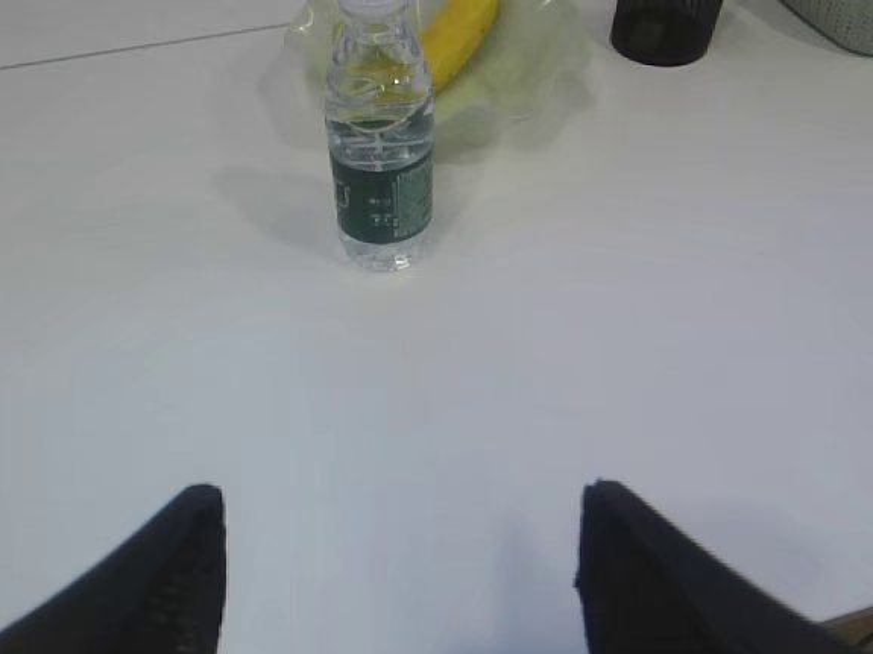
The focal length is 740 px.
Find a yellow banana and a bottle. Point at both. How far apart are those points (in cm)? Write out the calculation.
Yellow banana: pixel (459, 29), depth ≈ 56.3 cm
Bottle: pixel (378, 76), depth ≈ 36.9 cm
Offset across the image ≈ 11.8 cm
Depth offset = 56.3 - 36.9 = 19.4 cm
Total distance = sqrt(offset across the image^2 + depth offset^2) = sqrt(11.8^2 + 19.4^2) = 22.7 cm
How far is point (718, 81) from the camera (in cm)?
58.4
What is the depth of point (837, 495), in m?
0.365
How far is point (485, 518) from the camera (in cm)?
36.3
